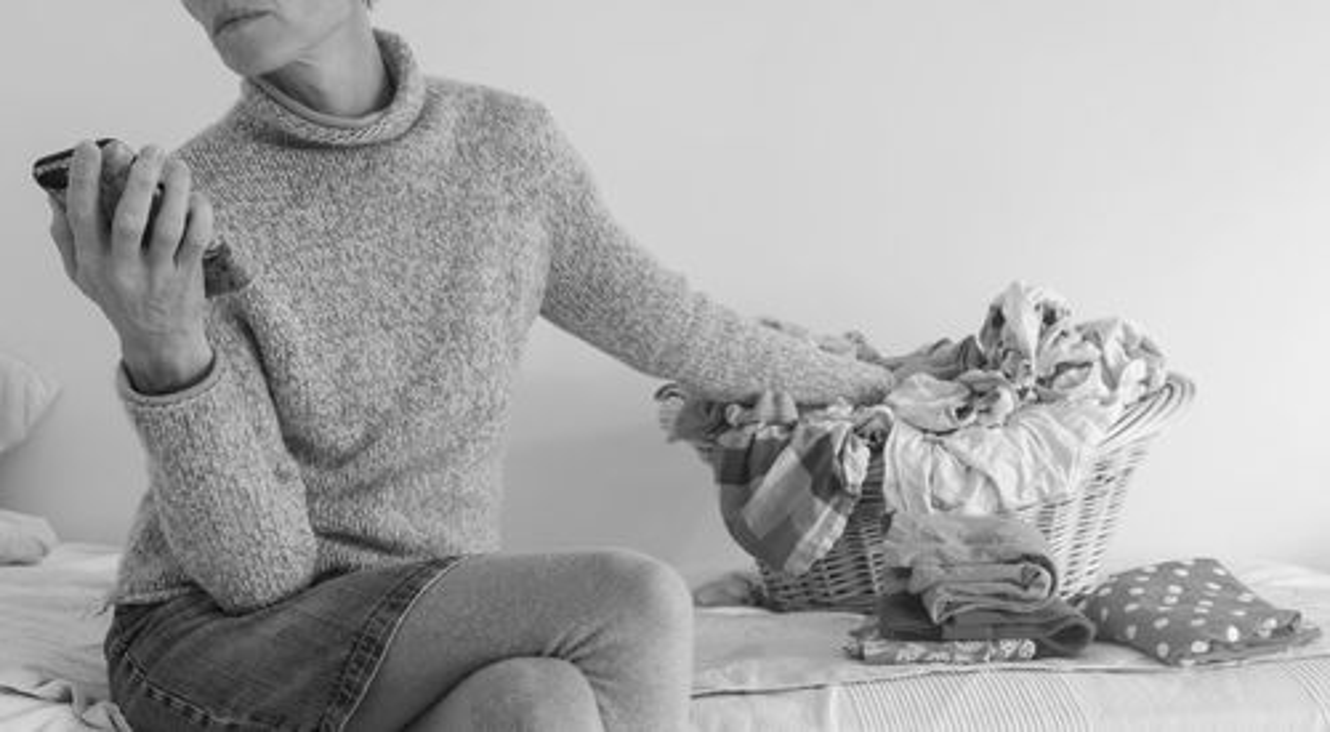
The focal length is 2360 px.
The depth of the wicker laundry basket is 2.14 m.
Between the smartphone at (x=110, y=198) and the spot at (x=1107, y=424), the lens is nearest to the smartphone at (x=110, y=198).
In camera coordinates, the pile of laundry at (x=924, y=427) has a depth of 2.11 m.
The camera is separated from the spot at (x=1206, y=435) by 2.63 m.
